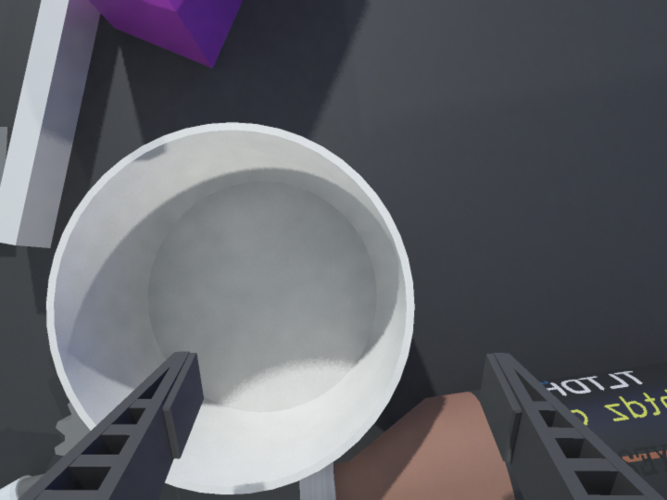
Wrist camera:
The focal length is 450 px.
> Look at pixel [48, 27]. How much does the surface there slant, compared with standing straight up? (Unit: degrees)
90°
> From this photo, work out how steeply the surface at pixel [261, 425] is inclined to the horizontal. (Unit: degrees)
80°
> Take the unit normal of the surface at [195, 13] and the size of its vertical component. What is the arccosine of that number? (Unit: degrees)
90°
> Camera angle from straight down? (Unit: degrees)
3°
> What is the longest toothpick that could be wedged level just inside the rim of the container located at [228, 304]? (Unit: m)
0.117 meters
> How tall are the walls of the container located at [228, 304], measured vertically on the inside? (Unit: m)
0.059 meters
